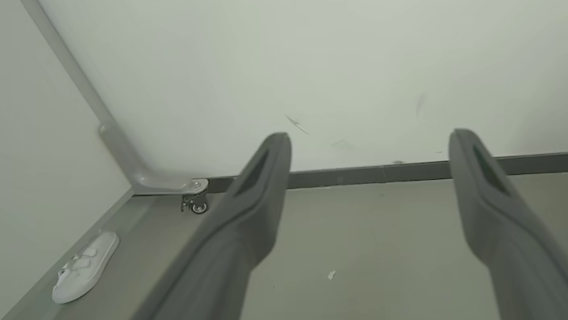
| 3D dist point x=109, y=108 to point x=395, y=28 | 681 millimetres |
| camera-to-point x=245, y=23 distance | 714 millimetres |
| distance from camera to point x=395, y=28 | 624 millimetres |
